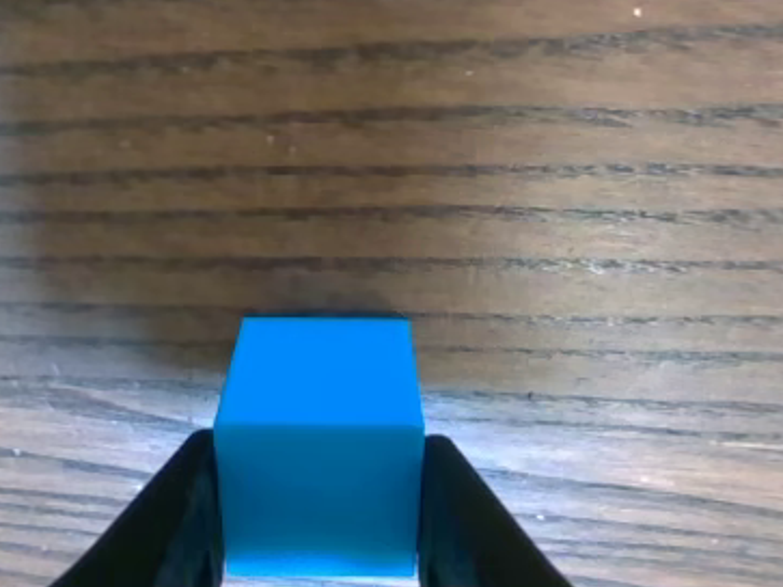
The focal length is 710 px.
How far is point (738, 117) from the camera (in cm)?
9.6
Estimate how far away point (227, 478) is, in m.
0.086
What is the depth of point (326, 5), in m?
0.092
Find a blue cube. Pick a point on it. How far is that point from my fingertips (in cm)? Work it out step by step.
Where the fingertips would meet: at (320, 472), depth: about 9.9 cm
Blue cube: at (318, 417), depth: about 8.6 cm
Forward = object depth - fingertip depth = 8.6 - 9.9 = -1.3 cm
Right of the fingertips: about 0.0 cm
Down from the fingertips: about -1.1 cm
Distance = sqrt(forward^2 + right^2 + down^2) = sqrt((-1.3)^2 + 0.0^2 + (-1.1)^2) = 1.7 cm
